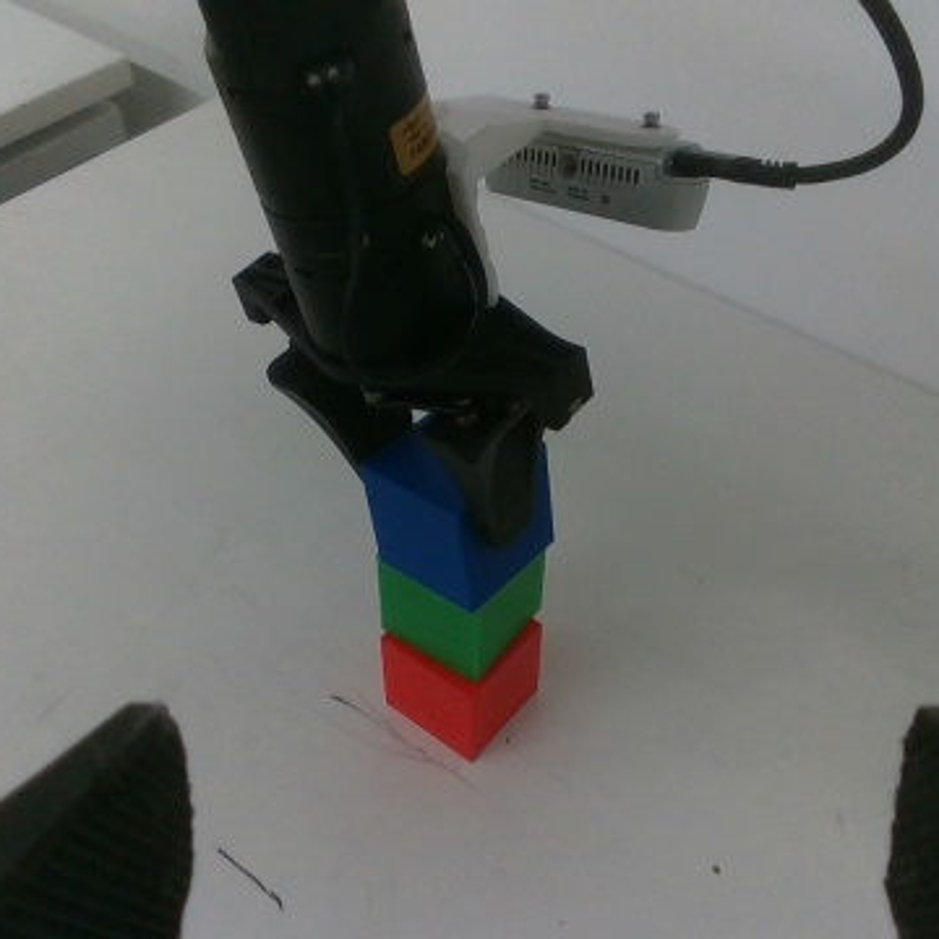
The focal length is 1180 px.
Relative to the camera, the green cube at <460, 637> sits at a depth of 18.0 inches.
The side of the gripper that the green cube at <460, 637> is on is the left.
